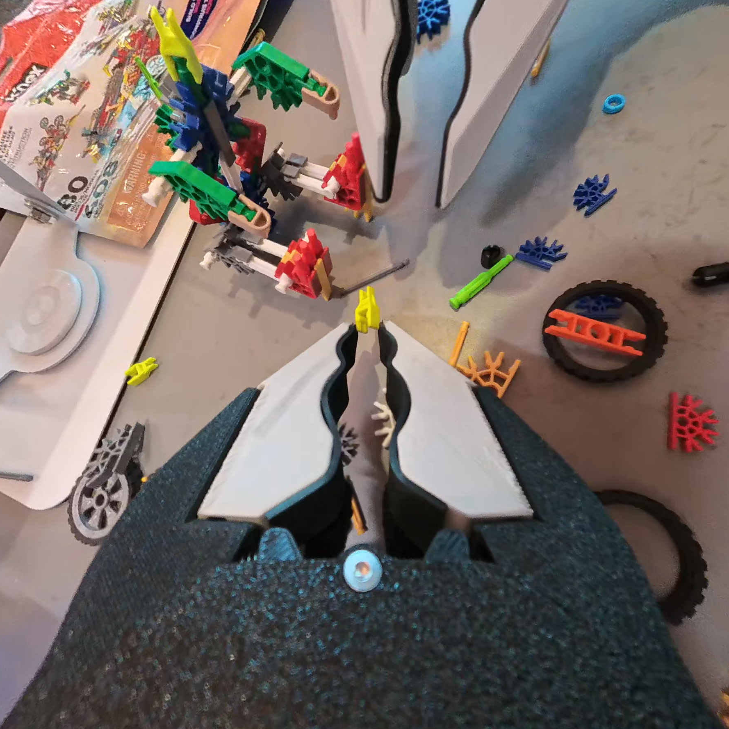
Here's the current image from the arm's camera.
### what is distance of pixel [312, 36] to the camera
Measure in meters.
0.245 meters

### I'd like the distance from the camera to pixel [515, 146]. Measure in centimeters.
18.0 centimeters

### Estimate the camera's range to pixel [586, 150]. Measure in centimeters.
16.8 centimeters

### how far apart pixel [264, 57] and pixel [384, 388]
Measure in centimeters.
14.8 centimeters

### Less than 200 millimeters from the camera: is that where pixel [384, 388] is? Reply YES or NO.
YES

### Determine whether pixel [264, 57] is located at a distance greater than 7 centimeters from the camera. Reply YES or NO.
YES

